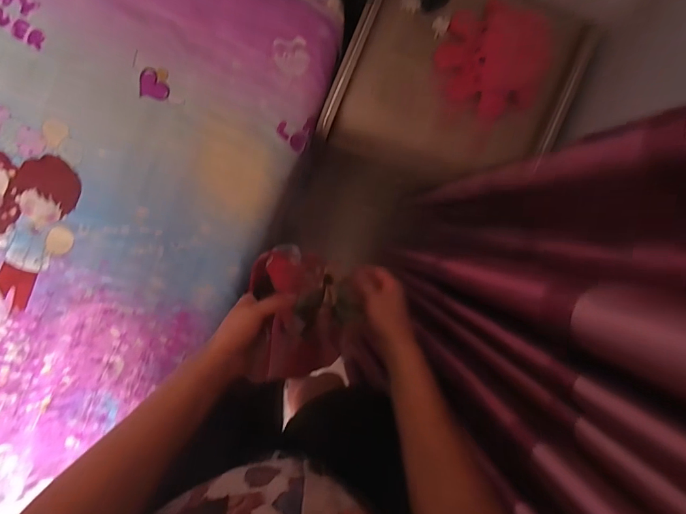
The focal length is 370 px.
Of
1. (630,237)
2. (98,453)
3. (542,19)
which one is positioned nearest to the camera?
(98,453)

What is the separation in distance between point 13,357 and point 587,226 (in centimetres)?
99.0

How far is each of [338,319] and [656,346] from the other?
0.907 feet

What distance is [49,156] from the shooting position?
2.095ft

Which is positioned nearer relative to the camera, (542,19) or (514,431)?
(514,431)

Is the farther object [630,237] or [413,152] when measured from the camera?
[413,152]

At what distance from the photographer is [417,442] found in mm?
380

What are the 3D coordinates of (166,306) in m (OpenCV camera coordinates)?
(-0.336, 0.093, 0.688)

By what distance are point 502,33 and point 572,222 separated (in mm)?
343

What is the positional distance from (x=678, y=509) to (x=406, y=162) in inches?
24.39

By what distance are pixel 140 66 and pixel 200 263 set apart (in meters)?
0.377

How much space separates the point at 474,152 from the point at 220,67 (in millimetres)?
505

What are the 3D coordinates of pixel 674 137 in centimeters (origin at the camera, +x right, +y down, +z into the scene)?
(28.5, -10.4, 32.9)

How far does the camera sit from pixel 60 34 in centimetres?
61.6

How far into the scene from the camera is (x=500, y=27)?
62.0cm

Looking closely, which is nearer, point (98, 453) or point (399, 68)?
point (98, 453)

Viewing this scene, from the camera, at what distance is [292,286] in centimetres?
43.5

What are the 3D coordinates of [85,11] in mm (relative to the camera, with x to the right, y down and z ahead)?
(-461, -439, 610)

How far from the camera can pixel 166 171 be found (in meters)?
0.658

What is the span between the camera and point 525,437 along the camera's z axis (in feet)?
1.202

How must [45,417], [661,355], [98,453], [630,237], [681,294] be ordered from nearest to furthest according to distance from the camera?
[661,355] < [98,453] < [681,294] < [630,237] < [45,417]

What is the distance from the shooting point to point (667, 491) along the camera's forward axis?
26.7 centimetres

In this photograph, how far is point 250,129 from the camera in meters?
0.677
